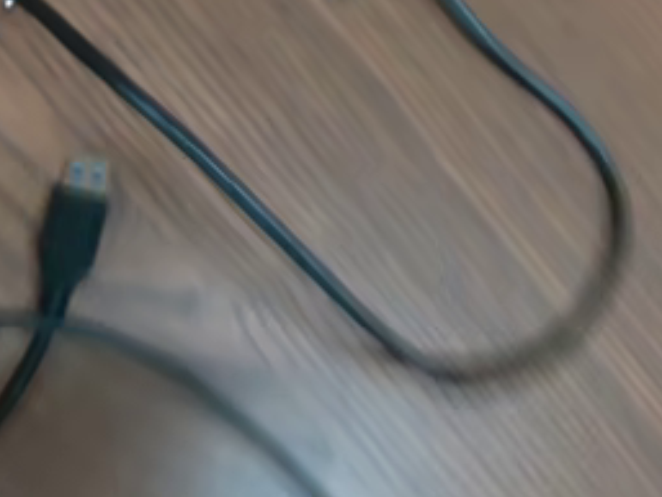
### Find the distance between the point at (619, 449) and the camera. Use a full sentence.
Relative to the camera, the point at (619, 449) sits at a depth of 0.286 meters.

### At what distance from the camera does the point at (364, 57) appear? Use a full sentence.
The z-distance from the camera to the point at (364, 57) is 0.280 meters.

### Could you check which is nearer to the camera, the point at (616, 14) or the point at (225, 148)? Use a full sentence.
Checking the point at (616, 14) against the point at (225, 148), the one with less depth is the point at (225, 148).

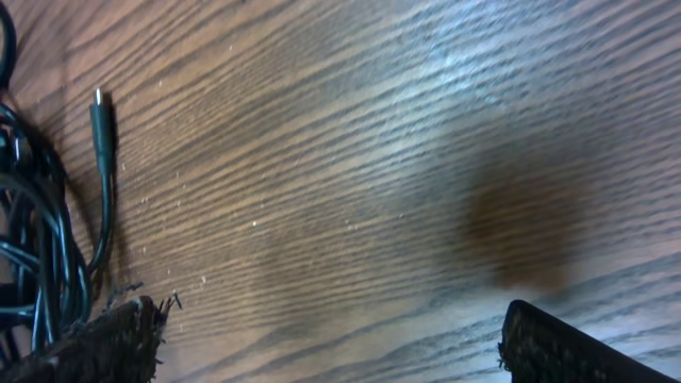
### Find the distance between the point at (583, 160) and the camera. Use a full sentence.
Relative to the camera, the point at (583, 160) sits at a depth of 0.101 meters.

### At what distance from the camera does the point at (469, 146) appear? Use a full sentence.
The z-distance from the camera to the point at (469, 146) is 0.112 meters.

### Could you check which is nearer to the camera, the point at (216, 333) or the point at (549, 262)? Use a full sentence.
Checking the point at (216, 333) against the point at (549, 262), the one with less depth is the point at (549, 262).

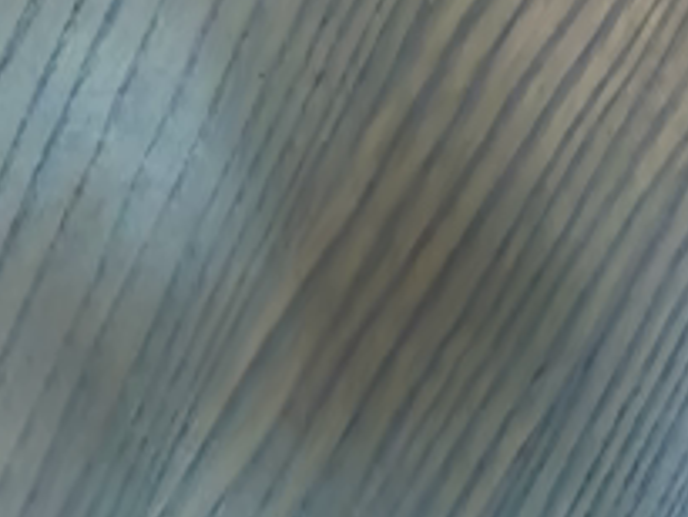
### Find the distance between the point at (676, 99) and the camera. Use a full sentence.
Relative to the camera, the point at (676, 99) sits at a depth of 0.274 meters.

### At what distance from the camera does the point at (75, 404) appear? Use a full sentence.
The z-distance from the camera to the point at (75, 404) is 0.264 meters.

